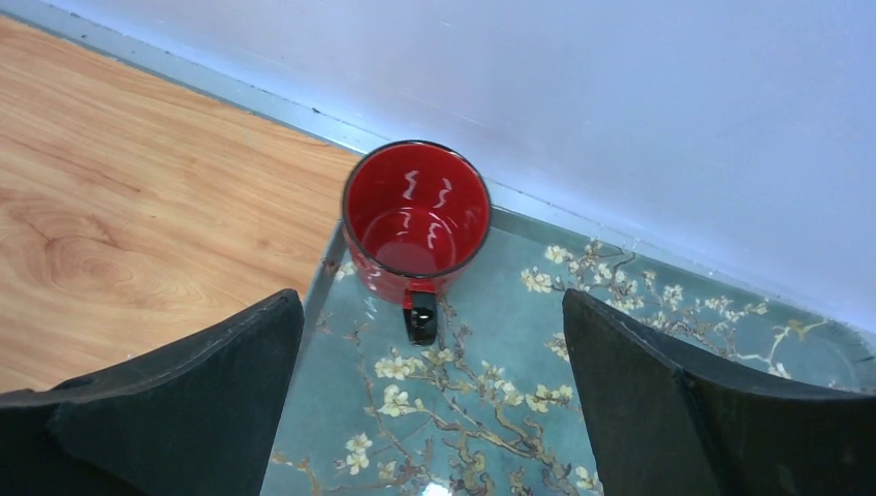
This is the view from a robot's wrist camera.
Q: Left or right of the claw is the tray at pixel [448, 419]?
A: right
Q: Is the mug at pixel [414, 204] less than 400 millimetres from the gripper's fingertips? True or false?
A: true
